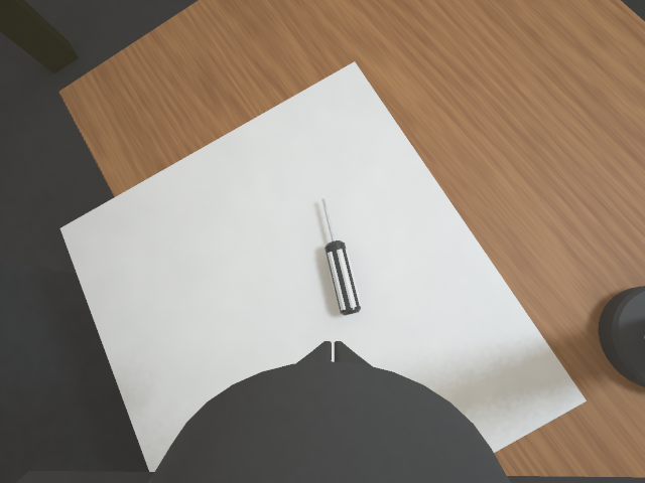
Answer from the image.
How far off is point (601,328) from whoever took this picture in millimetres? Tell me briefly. Looks like 332 mm.
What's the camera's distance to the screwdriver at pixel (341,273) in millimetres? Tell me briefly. Roughly 351 mm from the viewpoint.
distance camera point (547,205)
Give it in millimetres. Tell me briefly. Somewhere near 364 mm.
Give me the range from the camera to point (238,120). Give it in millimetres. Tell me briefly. About 426 mm.
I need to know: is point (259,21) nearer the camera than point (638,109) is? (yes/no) no
